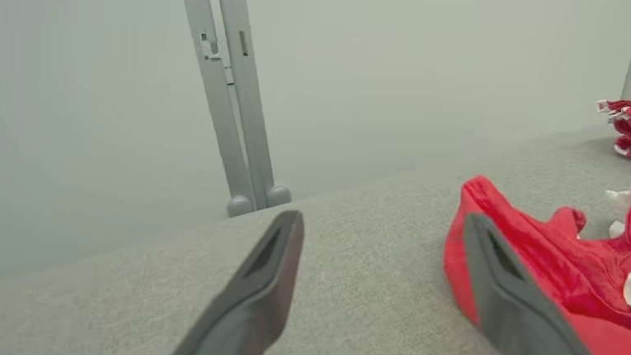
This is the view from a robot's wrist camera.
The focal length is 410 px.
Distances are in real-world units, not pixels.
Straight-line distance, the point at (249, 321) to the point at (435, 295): 22.1 centimeters.
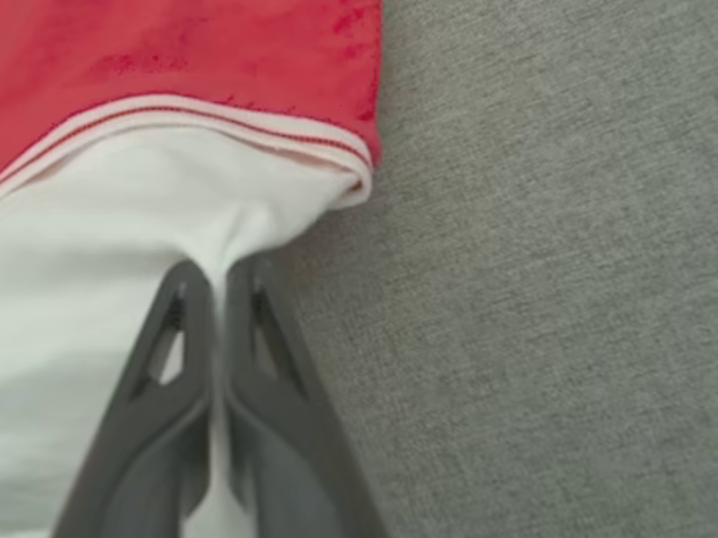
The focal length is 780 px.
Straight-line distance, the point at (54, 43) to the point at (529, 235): 13.7 centimeters.
